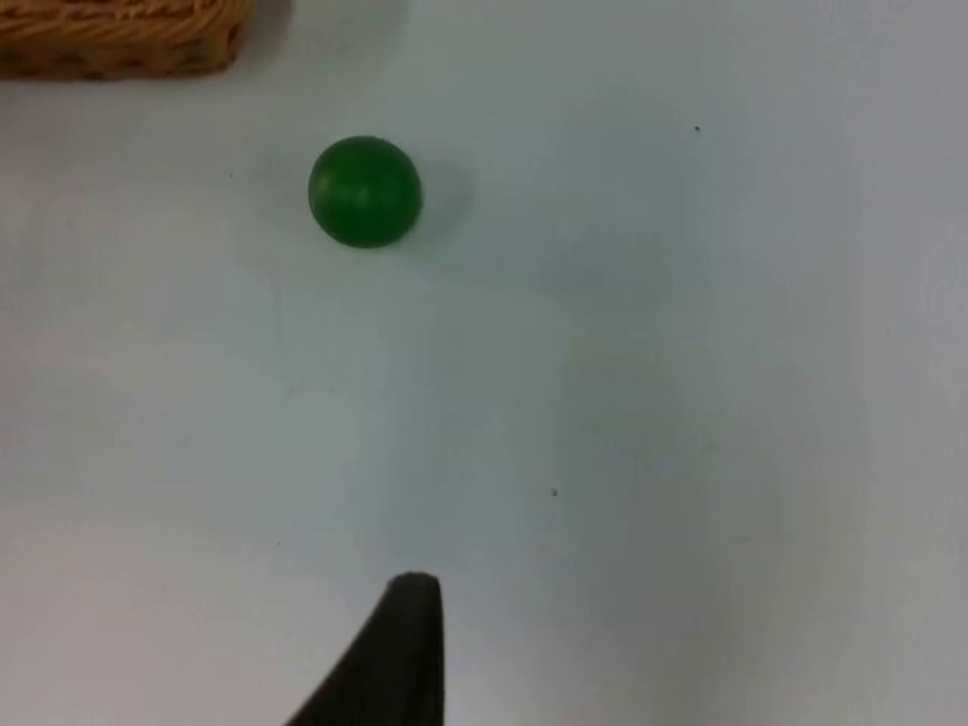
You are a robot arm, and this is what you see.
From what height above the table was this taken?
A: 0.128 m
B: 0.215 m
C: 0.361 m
C: 0.361 m
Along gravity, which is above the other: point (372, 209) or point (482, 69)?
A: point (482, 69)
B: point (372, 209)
B: point (372, 209)
